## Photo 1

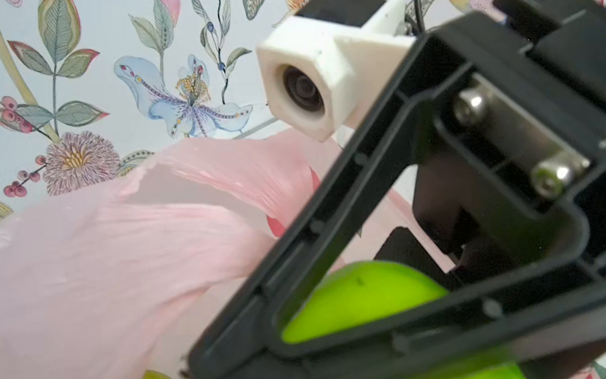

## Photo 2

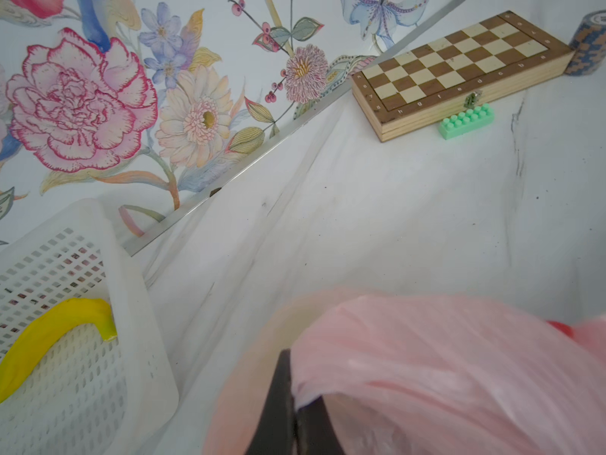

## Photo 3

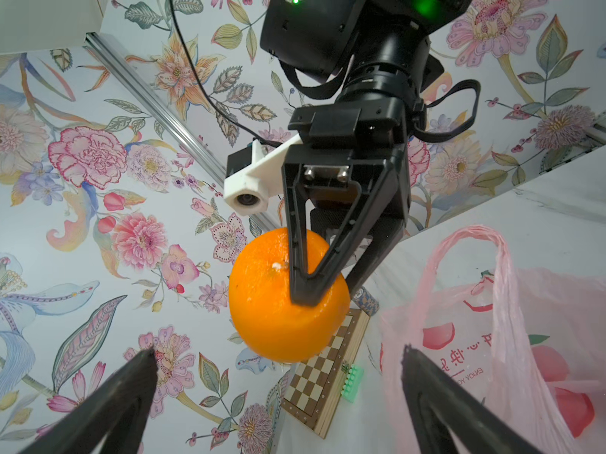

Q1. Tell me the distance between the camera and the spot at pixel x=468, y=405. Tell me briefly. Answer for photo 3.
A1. 7.3 centimetres.

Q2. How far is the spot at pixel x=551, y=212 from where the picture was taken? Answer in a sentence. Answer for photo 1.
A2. That's 6.1 centimetres.

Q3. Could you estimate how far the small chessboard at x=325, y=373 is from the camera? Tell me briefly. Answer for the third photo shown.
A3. About 53.3 centimetres from the camera.

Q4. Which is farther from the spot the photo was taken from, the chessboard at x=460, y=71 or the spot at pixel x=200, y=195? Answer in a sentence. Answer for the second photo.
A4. The spot at pixel x=200, y=195 sits farther back.

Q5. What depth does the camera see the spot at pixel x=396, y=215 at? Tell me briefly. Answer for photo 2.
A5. Depth: 30.0 centimetres.

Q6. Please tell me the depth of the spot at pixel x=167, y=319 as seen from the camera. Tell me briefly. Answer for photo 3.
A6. 52.5 centimetres from the camera.

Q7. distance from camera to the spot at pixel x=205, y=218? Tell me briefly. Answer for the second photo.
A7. Maybe 36.6 centimetres.

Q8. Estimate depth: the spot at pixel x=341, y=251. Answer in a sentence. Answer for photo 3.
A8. That's 13.3 centimetres.

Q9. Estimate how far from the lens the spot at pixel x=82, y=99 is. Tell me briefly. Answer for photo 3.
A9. Depth: 56.8 centimetres.

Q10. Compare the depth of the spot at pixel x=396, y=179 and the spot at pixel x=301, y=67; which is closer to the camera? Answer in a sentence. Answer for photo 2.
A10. The spot at pixel x=396, y=179 is closest.

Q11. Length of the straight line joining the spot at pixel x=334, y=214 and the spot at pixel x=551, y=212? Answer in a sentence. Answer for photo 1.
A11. That's roughly 3.7 centimetres.

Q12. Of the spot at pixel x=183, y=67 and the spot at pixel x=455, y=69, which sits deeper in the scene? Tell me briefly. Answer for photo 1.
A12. Farther: the spot at pixel x=183, y=67

